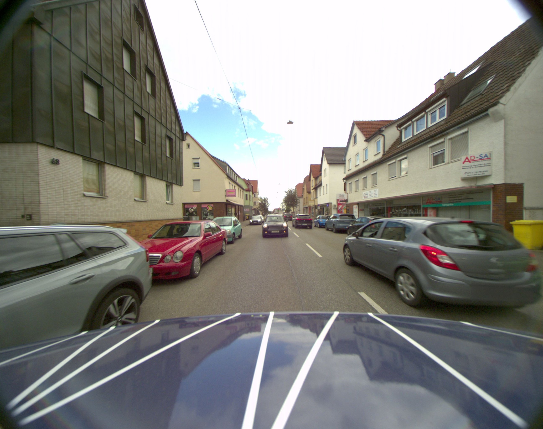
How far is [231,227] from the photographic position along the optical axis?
35.4ft

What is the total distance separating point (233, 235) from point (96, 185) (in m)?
5.97

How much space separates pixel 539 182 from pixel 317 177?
3689 centimetres

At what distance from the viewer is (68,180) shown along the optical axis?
597 centimetres

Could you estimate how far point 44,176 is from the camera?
5348mm

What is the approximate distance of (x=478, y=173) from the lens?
8402 millimetres

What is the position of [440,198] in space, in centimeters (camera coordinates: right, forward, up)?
(947, 1076, 100)

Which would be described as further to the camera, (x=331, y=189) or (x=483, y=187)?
(x=331, y=189)

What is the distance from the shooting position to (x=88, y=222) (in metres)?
6.58

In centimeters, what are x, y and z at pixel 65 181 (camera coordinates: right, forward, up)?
(-638, 589, 107)

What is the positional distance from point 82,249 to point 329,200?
1256 inches

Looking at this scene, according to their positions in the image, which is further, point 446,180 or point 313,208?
point 313,208

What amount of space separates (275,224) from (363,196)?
11.9 m

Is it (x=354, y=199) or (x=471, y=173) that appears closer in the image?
(x=471, y=173)

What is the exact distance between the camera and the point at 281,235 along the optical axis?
14.0m

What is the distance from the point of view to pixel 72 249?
2.10 metres

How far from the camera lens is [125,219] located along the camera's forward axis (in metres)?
8.24

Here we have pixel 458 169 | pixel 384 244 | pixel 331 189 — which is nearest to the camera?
pixel 384 244

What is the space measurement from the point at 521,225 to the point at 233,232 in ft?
39.3

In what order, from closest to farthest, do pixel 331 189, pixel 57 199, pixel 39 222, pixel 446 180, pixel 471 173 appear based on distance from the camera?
pixel 39 222 < pixel 57 199 < pixel 471 173 < pixel 446 180 < pixel 331 189

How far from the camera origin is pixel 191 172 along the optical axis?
24.6 m

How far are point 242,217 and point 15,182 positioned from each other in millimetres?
33429

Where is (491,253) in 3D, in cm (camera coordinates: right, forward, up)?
(239, 207, -40)
